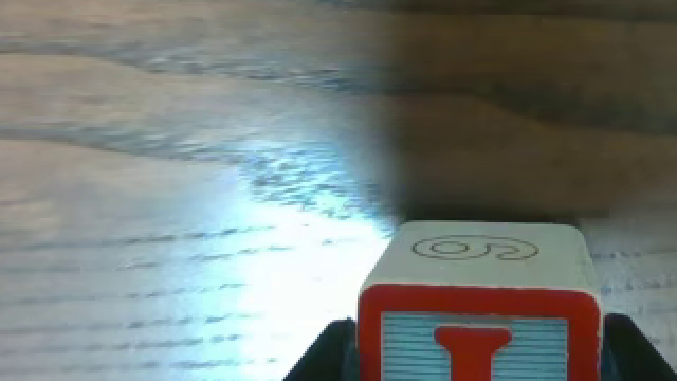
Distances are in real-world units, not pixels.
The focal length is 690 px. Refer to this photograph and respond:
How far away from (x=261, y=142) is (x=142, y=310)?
0.129ft

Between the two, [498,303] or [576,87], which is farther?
[576,87]

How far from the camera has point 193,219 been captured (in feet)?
0.410

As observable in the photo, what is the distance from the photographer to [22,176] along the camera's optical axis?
129 millimetres

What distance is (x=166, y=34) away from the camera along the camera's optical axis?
0.378ft

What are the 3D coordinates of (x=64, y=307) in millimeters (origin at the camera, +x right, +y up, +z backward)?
(-48, -20, -136)

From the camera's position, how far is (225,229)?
0.124 meters

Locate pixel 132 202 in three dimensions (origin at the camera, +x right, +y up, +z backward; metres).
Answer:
(-0.034, -0.002, -0.126)

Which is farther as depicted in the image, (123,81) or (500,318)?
(123,81)

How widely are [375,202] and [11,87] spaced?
0.063m

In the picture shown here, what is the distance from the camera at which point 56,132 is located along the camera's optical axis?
12.5 cm

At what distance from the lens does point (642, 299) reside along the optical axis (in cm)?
11.3

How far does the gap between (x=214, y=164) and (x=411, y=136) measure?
0.110 ft

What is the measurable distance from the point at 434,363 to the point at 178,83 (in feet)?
0.207

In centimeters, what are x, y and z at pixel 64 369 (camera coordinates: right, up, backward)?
(-4.9, -3.2, -14.1)

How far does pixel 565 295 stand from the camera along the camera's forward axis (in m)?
0.079

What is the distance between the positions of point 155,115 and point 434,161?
4.7 centimetres

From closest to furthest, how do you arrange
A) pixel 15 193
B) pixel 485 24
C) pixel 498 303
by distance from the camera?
pixel 498 303 < pixel 485 24 < pixel 15 193

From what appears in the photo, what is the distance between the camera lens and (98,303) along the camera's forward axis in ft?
0.442

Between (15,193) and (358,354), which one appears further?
(15,193)

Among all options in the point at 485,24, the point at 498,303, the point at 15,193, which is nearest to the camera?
the point at 498,303

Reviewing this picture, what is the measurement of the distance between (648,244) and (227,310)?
2.92 inches

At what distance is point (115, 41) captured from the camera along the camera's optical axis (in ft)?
0.385
